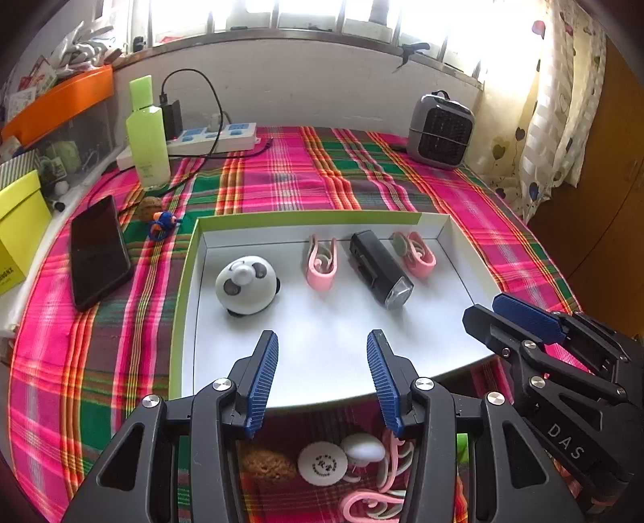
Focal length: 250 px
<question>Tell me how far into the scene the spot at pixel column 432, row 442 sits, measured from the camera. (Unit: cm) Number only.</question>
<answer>5.0</answer>
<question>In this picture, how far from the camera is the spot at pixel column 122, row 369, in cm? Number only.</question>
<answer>12.7</answer>
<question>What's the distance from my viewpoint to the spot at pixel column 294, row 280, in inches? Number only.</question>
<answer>7.6</answer>
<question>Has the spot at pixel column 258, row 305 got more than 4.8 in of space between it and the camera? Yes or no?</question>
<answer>yes</answer>
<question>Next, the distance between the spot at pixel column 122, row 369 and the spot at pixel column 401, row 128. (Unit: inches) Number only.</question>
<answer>27.8</answer>
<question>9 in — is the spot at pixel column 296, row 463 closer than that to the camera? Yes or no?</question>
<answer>yes</answer>
